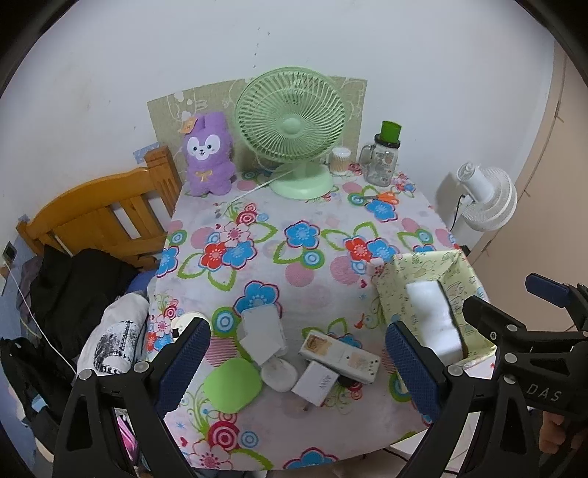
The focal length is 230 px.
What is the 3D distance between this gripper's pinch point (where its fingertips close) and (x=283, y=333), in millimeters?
221

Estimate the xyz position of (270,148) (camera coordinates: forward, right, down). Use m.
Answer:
(0.414, -0.051, -0.216)

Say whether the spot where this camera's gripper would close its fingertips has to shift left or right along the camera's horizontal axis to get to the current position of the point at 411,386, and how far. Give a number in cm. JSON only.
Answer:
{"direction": "right", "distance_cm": 5.0}

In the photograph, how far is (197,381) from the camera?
29.8cm

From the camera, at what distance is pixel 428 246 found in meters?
0.468

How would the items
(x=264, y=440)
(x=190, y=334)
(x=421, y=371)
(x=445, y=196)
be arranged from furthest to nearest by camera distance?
(x=445, y=196), (x=264, y=440), (x=190, y=334), (x=421, y=371)

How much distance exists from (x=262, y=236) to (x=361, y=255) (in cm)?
21.1

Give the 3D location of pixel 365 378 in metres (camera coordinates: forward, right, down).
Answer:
(0.284, 0.100, 0.176)

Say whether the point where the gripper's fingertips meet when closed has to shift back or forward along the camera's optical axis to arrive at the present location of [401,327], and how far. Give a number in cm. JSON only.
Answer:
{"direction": "back", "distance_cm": 2.9}

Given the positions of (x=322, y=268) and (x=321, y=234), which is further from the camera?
(x=321, y=234)

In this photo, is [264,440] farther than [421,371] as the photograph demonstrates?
Yes

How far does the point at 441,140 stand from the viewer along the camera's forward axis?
25.04 inches

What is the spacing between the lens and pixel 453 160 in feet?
2.332

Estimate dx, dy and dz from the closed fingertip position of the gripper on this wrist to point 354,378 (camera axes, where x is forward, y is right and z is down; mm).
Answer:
(164, 87, 146)

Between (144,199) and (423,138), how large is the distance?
980 millimetres

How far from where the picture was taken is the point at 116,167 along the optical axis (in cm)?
50.5

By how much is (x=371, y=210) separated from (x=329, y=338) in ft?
1.145

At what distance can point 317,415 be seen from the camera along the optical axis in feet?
0.896

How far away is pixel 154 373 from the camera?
0.213 feet

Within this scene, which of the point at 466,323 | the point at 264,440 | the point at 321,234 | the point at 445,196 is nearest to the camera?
the point at 264,440

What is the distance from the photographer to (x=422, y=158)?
699 millimetres

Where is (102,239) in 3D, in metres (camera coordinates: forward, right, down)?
(0.661, -0.785, -0.070)

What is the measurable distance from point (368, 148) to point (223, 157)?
390mm

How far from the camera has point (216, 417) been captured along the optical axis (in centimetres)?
26.5

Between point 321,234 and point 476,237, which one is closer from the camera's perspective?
point 321,234

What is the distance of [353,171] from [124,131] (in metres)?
0.711

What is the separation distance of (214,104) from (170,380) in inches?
24.39
